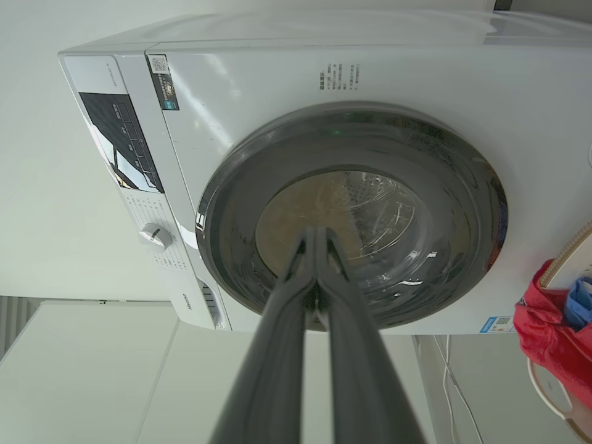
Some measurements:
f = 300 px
hey which is further back, the spot at column 172, row 269 or the spot at column 10, row 309 Answer: spot at column 10, row 309
What is the distance between the spot at column 112, row 353 and the spot at column 18, row 154, measured point to point? Answer in meters. Digits only. Answer: 1.03
The spot at column 55, row 109 is how far from the camera? Answer in meters. Digits only. Answer: 1.07
Determine whether the spot at column 26, row 372 is located at a distance greater than 1.1 m from the camera. Write 1 for yes and 0 for no. Answer: 1
As seen in the photo, which lies farther from the camera: the spot at column 435, row 409 or the spot at column 112, row 353? Answer: spot at column 112, row 353
